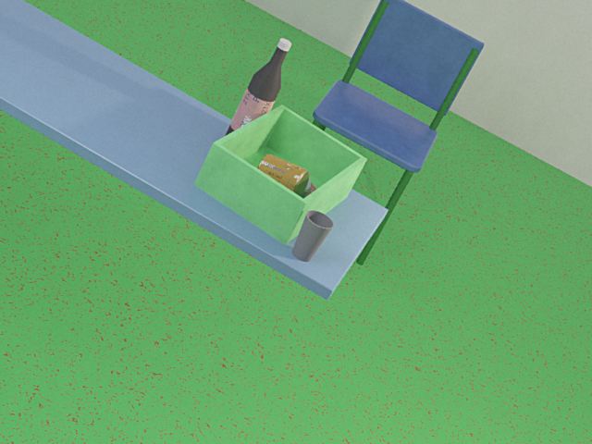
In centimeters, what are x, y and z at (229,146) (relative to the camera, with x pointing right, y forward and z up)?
(-15.6, 323.7, 17.8)

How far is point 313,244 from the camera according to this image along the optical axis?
310.2 centimetres

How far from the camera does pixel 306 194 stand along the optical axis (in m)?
3.37

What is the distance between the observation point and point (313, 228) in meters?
3.08

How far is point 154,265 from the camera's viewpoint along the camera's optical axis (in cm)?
455.2

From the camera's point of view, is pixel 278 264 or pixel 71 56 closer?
pixel 278 264

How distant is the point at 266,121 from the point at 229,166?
28.1cm

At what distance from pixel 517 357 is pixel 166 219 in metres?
1.39

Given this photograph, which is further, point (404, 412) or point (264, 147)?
point (404, 412)

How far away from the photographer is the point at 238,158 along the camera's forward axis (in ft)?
10.30

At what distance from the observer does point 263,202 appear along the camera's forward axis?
10.319ft

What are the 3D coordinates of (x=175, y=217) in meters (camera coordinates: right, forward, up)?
(-0.427, 4.850, 0.015)

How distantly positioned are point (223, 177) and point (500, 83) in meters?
3.70

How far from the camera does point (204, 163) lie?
10.425ft

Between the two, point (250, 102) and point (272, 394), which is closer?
point (250, 102)

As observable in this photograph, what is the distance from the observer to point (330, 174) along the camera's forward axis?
11.377 ft

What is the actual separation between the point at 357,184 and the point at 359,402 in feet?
4.82

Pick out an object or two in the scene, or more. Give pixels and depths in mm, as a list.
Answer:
- cup (312,235): 3087 mm
- bottle (261,90): 3363 mm
